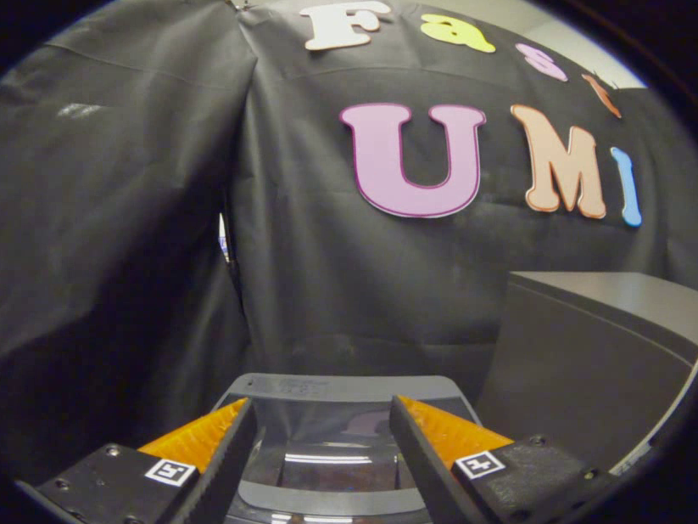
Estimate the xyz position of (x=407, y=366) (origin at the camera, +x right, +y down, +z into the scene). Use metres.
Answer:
(0.144, 0.280, 0.607)

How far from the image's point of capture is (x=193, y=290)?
1.349ft

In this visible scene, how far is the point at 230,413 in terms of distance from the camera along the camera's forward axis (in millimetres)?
111

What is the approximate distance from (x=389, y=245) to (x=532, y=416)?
448 mm

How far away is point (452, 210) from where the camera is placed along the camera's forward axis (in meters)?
0.545

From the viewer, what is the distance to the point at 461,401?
0.302m

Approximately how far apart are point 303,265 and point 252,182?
225 mm

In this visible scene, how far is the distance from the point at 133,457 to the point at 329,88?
71.9 centimetres

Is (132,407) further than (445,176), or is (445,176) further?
(445,176)

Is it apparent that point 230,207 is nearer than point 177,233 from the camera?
No

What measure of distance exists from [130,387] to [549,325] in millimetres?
503

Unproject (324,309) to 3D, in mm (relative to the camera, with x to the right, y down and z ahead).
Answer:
(-53, 119, 597)

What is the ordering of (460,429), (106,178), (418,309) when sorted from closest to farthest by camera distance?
(460,429)
(106,178)
(418,309)

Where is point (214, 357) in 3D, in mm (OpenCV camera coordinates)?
(-232, 188, 416)

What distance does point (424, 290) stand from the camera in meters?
0.581

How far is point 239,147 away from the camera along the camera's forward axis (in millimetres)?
467

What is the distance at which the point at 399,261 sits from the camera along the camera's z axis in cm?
57.8

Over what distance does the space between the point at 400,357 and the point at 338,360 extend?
0.481 feet

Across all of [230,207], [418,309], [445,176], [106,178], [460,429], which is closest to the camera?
[460,429]

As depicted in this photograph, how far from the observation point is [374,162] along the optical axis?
0.554 meters

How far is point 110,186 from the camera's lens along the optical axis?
196 mm

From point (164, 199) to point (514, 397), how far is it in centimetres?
52.7
